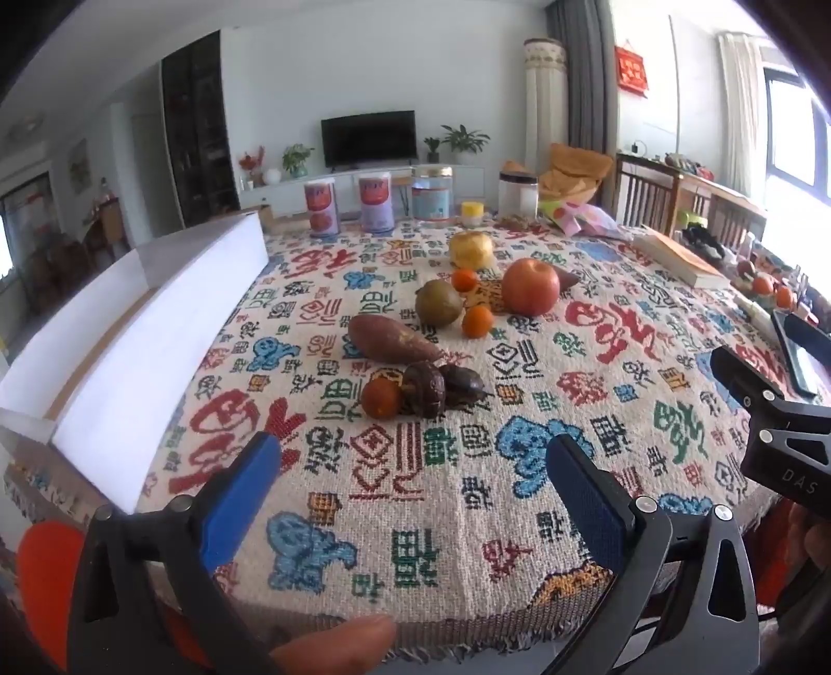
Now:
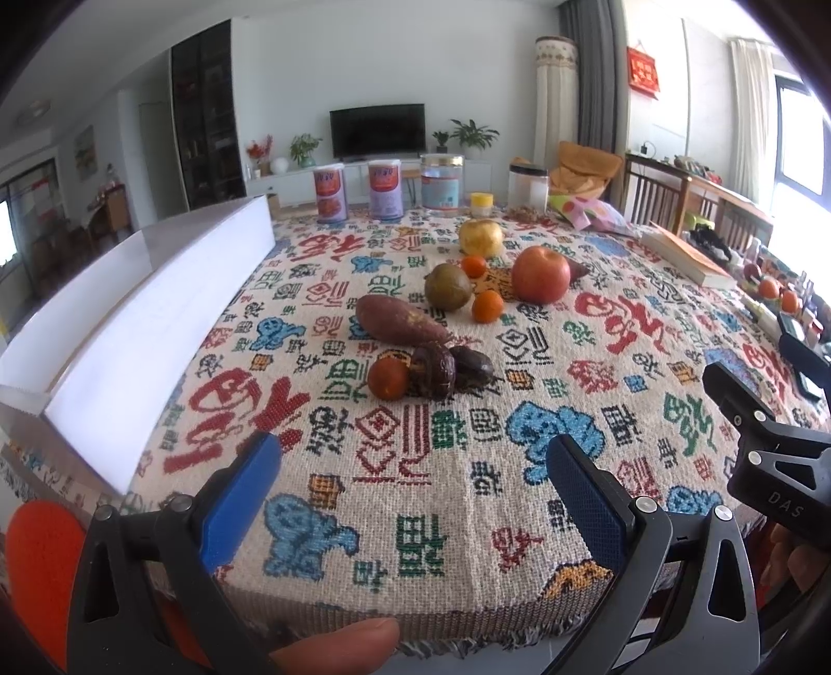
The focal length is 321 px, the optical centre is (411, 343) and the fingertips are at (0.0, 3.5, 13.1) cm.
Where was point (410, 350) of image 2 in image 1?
[402, 368]
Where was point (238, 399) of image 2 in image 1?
[237, 420]
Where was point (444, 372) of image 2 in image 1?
[434, 392]
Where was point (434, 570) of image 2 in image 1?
[428, 582]
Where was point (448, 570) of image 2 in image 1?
[442, 581]
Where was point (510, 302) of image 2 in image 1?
[500, 315]
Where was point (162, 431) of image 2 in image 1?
[165, 452]
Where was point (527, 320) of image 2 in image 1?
[517, 333]
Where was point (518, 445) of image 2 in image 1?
[508, 459]
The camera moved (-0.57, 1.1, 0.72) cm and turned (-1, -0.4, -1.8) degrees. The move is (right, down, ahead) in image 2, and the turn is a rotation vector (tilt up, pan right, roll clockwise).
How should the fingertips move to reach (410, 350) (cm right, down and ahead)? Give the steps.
Same point in image 1: (402, 368)
Lens distortion: small
Corrected for the turn = (402, 368) rotated by (1, 0.4, 1.8) degrees = (404, 362)
Parallax in y = 362 - 350 = 12 px
Pixels from centre = 362 - 343 = 19 px
Depth = (focal length · move down - pixels from centre · move ahead) / parallax = (321 · 1.1 - 19 · 0.72) / 12 = (353.1 - 13.68) / 12 = 339.42 / 12 = 28.3 cm
Right of the camera = (x - centre x) · depth / focal length = (410 - 411) · 28.3 / 321 = -0.1 cm
Down from the camera = (y - centre y) · depth / focal length = (350 - 343) · 28.3 / 321 = 0.6 cm
From the fingertips = (right, down, depth) - fingertips = (-0.1, 0.6, 28.3) - (0.0, 3.5, 13.1) = (-0.1, -2.9, 15.2) cm
Between the fingers? no
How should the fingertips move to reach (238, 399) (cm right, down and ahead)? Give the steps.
Same point in image 1: (237, 420)
Lens distortion: too large to triangulate
Depth by eye ≈ 24.0 cm
Right of the camera ≈ -14.5 cm
Down from the camera ≈ 4.7 cm
From the fingertips = (right, down, depth) - fingertips = (-14.5, 4.7, 24.0) - (0.0, 3.5, 13.1) = (-14.5, 1.2, 10.9) cm
Between the fingers? no
